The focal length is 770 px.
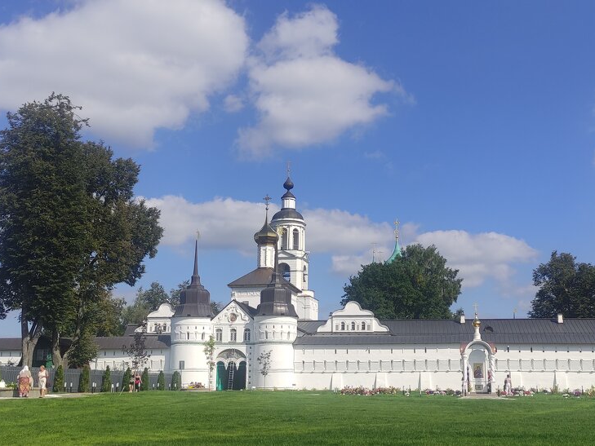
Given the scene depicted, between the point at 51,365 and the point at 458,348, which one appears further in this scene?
the point at 458,348

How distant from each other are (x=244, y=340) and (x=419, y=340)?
14340 mm

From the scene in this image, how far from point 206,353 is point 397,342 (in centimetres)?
1543

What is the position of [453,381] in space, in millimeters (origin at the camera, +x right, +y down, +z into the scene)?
(11984, 12238, 58770)

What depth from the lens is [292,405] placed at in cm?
2519

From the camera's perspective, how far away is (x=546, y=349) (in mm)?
58548

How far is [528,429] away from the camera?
15239 mm

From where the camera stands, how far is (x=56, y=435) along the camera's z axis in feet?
45.8

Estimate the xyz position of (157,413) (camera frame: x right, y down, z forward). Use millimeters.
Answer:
(-3568, 4896, 19961)

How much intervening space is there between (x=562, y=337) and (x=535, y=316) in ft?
54.6

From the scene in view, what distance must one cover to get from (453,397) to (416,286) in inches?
1602

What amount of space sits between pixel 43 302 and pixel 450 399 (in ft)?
61.4

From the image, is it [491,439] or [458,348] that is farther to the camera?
[458,348]

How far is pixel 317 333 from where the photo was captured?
211ft

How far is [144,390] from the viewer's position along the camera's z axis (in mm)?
50062

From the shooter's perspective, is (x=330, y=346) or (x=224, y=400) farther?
(x=330, y=346)

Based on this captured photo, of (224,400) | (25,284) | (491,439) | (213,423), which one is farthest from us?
(25,284)

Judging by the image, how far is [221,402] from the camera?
27049 millimetres

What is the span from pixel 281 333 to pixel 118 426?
45367 mm

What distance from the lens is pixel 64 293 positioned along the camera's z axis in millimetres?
35582

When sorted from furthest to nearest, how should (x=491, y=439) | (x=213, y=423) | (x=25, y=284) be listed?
(x=25, y=284), (x=213, y=423), (x=491, y=439)

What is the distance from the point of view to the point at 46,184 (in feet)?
118

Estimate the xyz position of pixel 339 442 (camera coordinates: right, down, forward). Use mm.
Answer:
(711, 3666, 12855)
